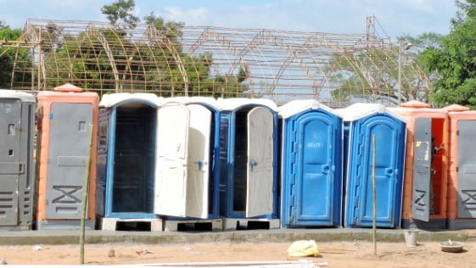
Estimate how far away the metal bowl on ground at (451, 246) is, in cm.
1104.7
